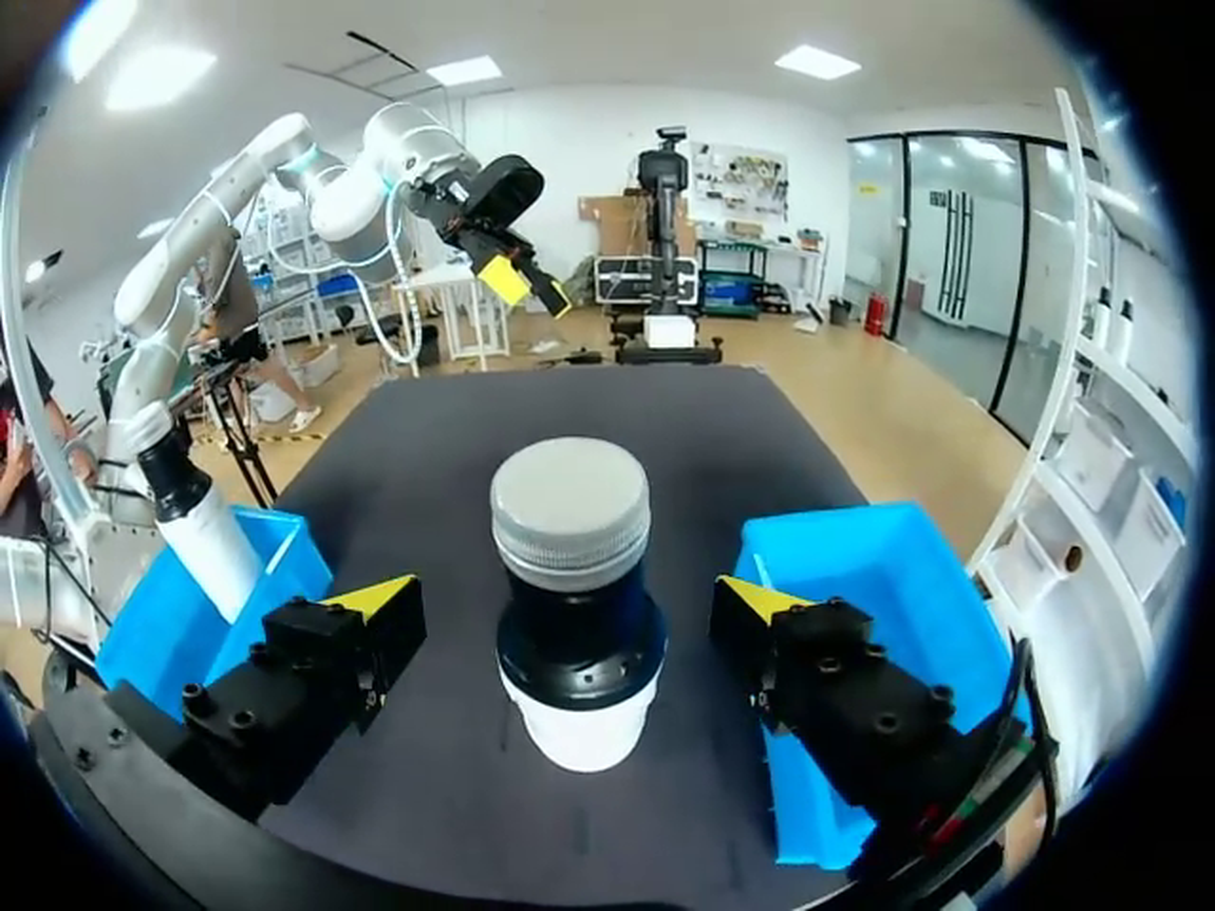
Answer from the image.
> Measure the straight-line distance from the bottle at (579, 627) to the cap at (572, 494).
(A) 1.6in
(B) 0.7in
(A)
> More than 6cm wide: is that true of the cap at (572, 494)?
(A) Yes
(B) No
(B)
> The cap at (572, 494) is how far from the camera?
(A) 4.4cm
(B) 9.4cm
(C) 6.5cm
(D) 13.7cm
(B)
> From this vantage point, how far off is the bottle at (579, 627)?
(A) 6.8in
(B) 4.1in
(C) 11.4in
(B)
